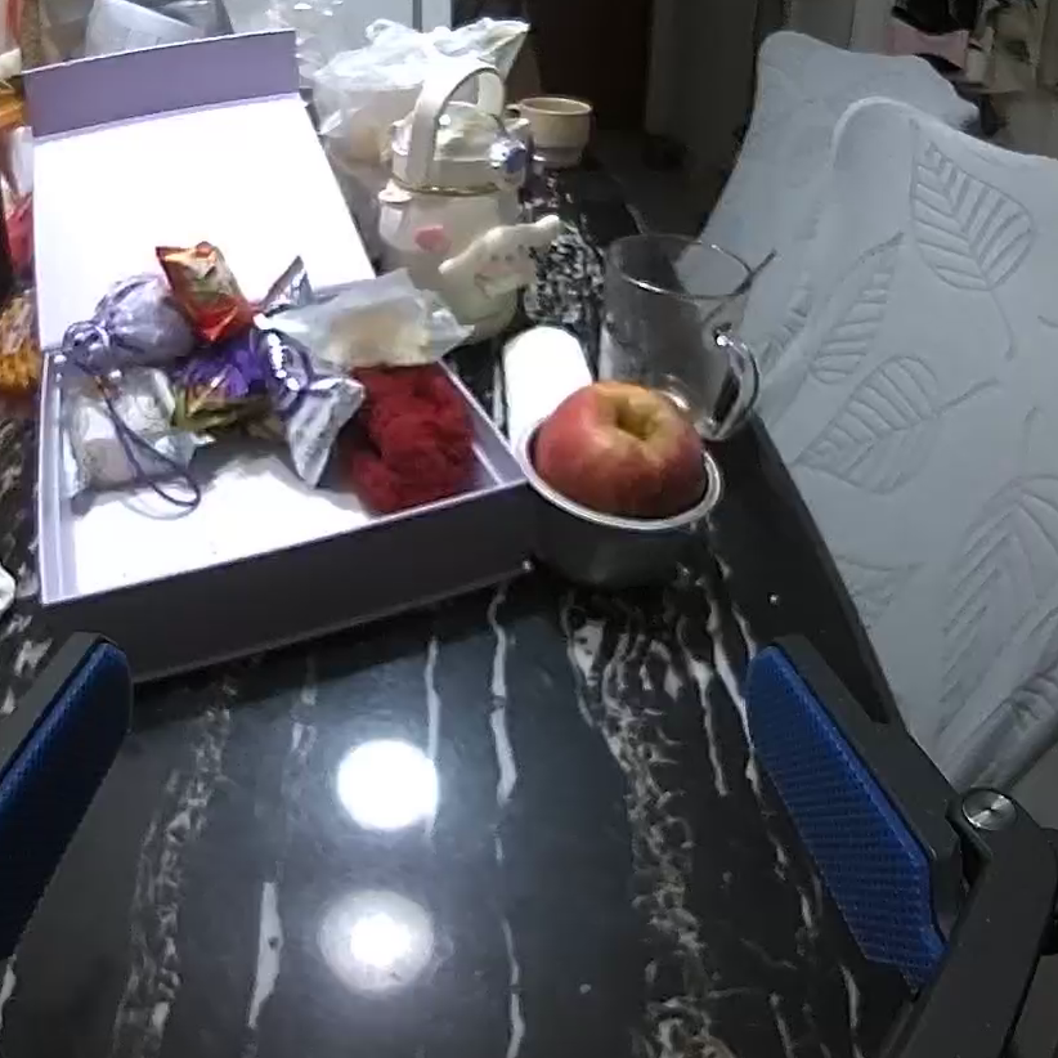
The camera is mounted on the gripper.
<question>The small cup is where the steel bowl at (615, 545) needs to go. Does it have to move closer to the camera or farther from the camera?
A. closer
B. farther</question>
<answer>B. farther</answer>
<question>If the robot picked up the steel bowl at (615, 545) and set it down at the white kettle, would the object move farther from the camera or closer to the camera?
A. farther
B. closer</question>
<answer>A. farther</answer>
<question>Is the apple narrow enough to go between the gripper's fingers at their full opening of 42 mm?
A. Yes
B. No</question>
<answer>B. No</answer>
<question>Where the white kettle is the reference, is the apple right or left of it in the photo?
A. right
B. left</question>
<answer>A. right</answer>
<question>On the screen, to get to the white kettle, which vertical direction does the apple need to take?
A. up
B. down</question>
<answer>A. up</answer>
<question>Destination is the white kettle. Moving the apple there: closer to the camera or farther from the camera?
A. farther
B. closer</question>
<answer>A. farther</answer>
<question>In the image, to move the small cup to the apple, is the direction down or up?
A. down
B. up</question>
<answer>A. down</answer>
